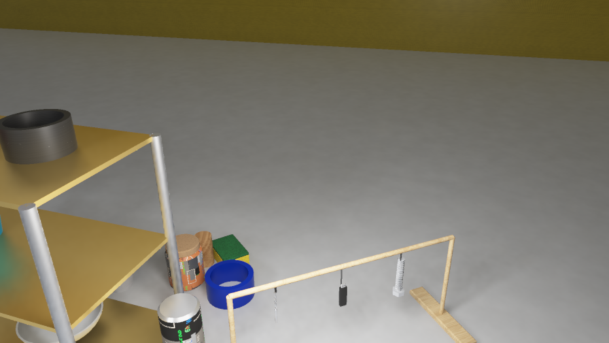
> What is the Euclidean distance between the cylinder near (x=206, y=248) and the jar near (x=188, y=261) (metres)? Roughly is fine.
I'd say 0.09 m.
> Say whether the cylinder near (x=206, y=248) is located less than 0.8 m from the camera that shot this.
Nope.
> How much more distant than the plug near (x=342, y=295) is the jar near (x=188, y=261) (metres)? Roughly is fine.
Roughly 0.17 m.
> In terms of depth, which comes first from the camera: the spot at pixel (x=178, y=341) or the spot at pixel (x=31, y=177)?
Going with the spot at pixel (x=31, y=177).
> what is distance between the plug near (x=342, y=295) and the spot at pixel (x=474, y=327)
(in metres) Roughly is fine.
Approximately 0.29 m.
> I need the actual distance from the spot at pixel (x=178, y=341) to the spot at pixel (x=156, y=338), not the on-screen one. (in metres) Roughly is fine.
Roughly 0.12 m in a straight line.
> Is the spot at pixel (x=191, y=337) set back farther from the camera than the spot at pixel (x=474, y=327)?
Nope.
